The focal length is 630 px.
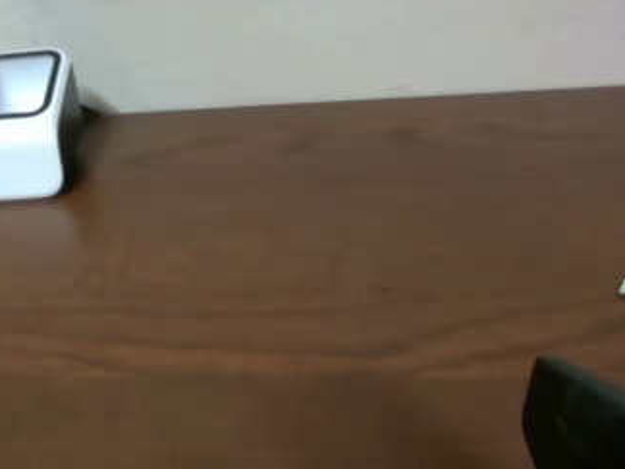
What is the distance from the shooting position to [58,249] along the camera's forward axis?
40.9cm

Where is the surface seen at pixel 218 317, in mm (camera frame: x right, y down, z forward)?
(-54, 47, 356)

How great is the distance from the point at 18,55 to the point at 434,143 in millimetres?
353

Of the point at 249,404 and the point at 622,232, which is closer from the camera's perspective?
the point at 249,404

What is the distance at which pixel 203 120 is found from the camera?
57.8 centimetres

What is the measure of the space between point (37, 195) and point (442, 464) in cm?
34.5

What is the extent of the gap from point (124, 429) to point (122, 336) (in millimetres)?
65

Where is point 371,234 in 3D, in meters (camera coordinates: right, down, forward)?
(0.036, 0.000, 0.424)

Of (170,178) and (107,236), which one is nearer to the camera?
(107,236)

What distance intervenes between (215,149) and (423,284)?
22.9cm

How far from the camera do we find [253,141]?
0.538 m

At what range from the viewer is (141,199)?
1.521 feet

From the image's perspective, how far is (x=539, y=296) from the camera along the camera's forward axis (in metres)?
0.375

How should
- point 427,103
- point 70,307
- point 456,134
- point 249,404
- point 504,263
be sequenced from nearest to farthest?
point 249,404
point 70,307
point 504,263
point 456,134
point 427,103

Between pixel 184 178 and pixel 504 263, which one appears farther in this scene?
pixel 184 178

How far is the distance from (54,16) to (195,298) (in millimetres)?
332

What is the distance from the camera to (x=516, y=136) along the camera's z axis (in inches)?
21.18

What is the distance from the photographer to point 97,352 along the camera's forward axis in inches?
13.08

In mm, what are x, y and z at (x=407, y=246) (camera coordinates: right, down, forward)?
(58, 7, 414)

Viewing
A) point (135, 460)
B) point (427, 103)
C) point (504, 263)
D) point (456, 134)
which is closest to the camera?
point (135, 460)

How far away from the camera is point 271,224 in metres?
0.433

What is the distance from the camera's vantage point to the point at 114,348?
13.15 inches

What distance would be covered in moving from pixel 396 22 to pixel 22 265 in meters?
0.377
